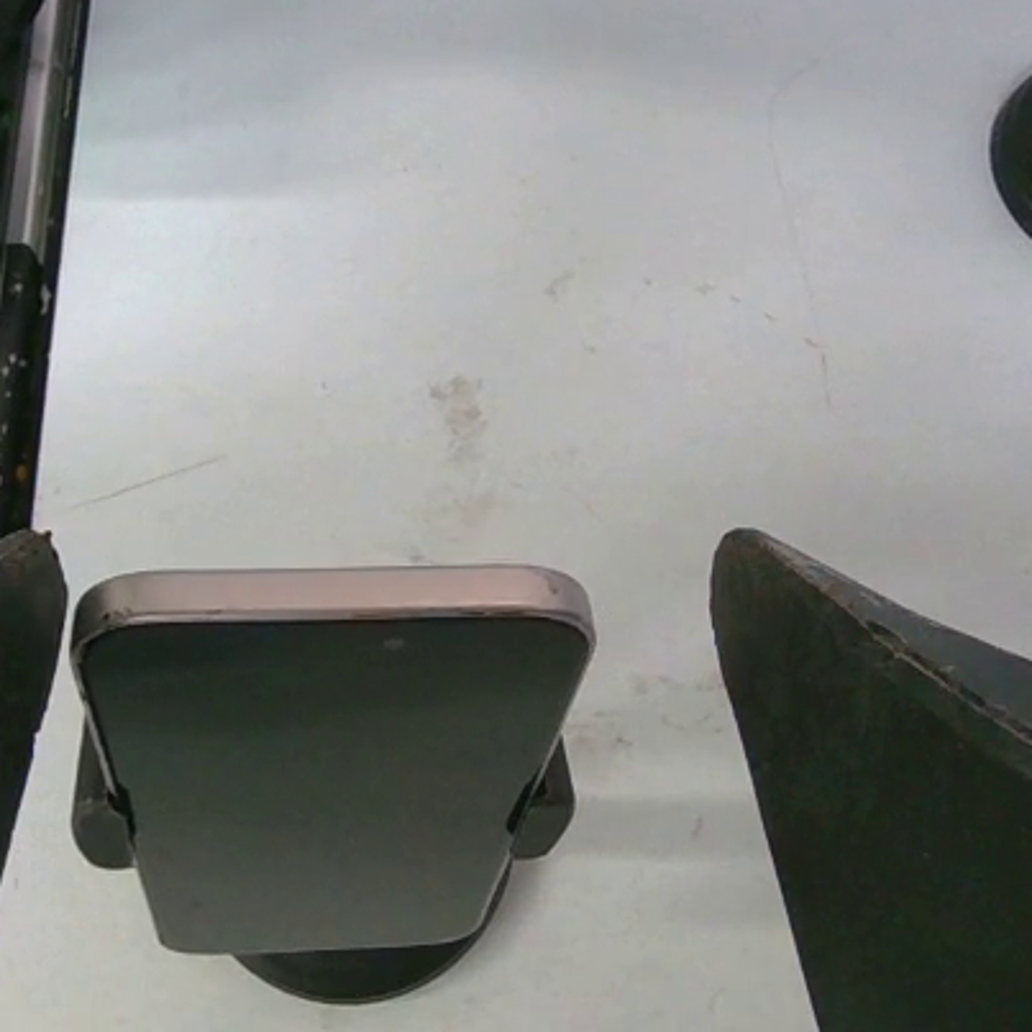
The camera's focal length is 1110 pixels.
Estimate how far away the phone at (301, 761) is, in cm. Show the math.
Actual size ~ 7.0 cm
Edge pixels: (100, 765), (548, 757)
Size in the image = sqrt((548 - 100)**2 + (765 - 757)**2) = 448 px
Depth = focal length * actual size / size in the image = 1110 * 7.0 / 448 = 17.3 cm
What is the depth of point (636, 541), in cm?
41.6
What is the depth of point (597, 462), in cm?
42.7
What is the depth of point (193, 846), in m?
0.193
